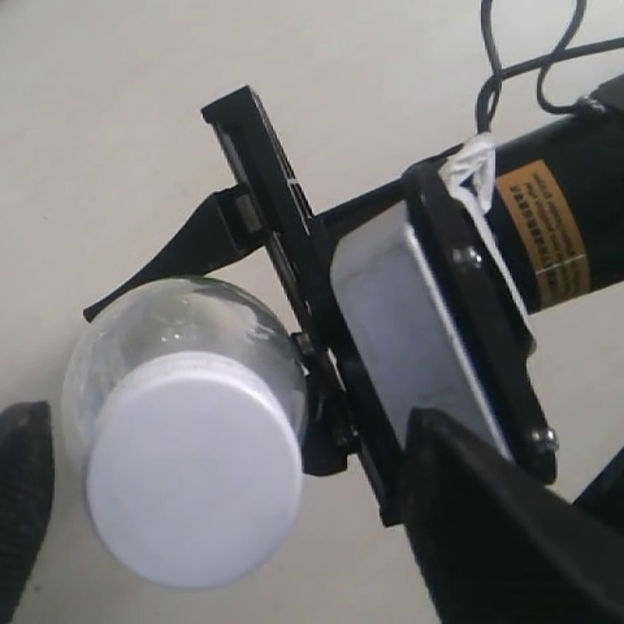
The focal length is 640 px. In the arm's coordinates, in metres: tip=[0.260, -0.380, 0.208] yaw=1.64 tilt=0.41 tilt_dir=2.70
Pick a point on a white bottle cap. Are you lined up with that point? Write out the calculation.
White bottle cap: at (195, 477)
Going straight down, the gripper lands at: (237, 453)
Error right in the picture ≈ -0.010 m
Error up in the picture ≈ 0.000 m
Picture right, in the arm's axes = (cos(yaw), sin(yaw)) = (cos(1.64), sin(1.64)) = (-0.069, 0.998)
Picture up, in the arm's axes = (-sin(yaw), cos(yaw)) = (-0.998, -0.069)
Move = error right × picture right + error up × picture up = -0.010 × (-0.069, 0.998) + 0.000 × (-0.998, -0.069) = (0.001, -0.010) m
New position = tip + move = (0.260, -0.380) + (0.001, -0.010) = (0.261, -0.390) m
Distance to move = √(0.001² + (-0.010)²) = 0.010 m
Lined up (within 0.02 m)? 0.010 < 0.02, so yes
